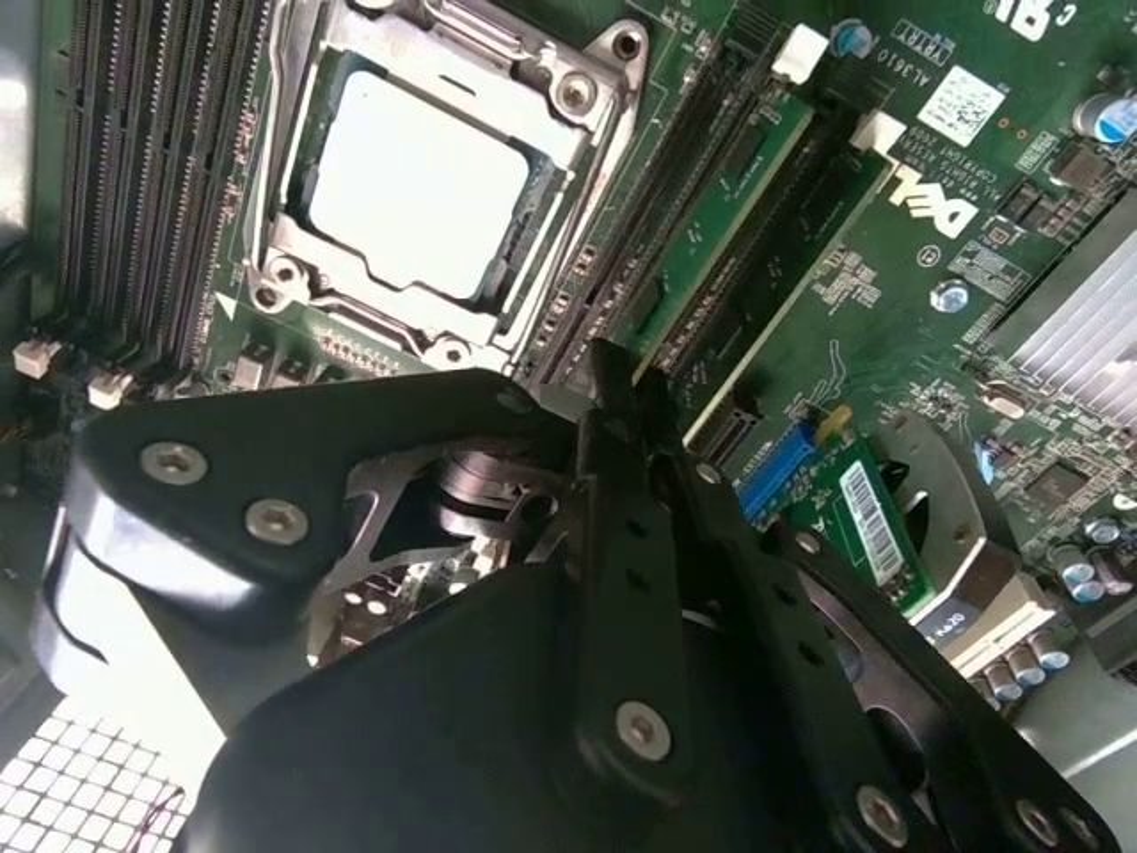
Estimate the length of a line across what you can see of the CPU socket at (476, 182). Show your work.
True span ~ 7.2 cm
Endpoints: (287, 146), (598, 206)
Span in pixels = sqrt((598 - 287)**2 + (206 - 146)**2) = 317 px
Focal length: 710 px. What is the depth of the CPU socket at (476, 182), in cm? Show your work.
Depth = focal length * true span / span in pixels = 710 * 7.2 / 317 = 16.1 cm
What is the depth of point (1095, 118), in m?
0.14
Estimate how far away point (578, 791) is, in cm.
6.2
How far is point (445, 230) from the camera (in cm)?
16.3
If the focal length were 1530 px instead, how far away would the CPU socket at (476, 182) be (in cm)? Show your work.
Depth = focal length * true span / span in pixels = 1530 * 7.2 / 317 = 34.8 cm
